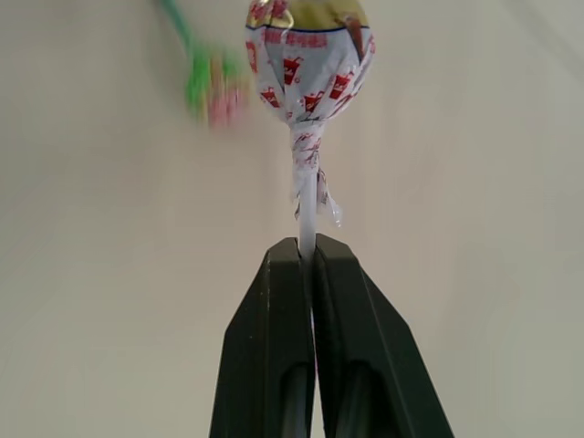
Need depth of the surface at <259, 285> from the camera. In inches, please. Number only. 3
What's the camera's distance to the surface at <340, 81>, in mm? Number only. 91
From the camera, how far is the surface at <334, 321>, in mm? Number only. 64
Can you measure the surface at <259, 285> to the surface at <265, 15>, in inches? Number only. 3
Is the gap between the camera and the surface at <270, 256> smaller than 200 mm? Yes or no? yes
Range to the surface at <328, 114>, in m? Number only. 0.10
